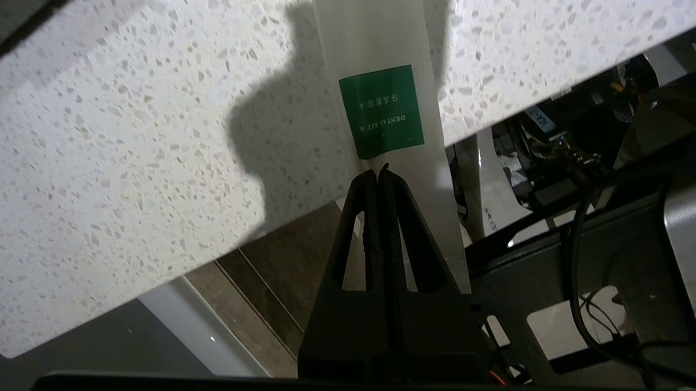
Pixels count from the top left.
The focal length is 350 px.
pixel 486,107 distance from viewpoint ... 6.1 inches.
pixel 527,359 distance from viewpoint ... 9.3 inches.
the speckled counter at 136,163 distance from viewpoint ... 7.2 inches.
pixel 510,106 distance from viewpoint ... 6.1 inches.
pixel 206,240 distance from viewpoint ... 7.9 inches.
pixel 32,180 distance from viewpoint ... 7.6 inches.
